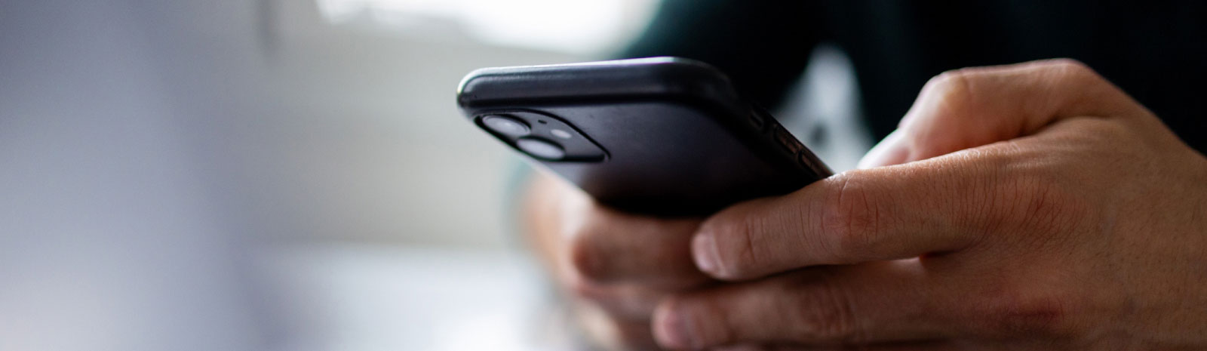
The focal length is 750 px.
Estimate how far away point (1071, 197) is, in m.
0.239
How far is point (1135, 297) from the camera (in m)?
0.247
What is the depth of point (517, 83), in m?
0.198
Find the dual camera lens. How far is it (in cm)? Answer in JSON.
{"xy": [542, 137], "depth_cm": 23.6}
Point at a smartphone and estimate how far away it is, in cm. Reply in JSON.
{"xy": [643, 133], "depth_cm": 21.4}
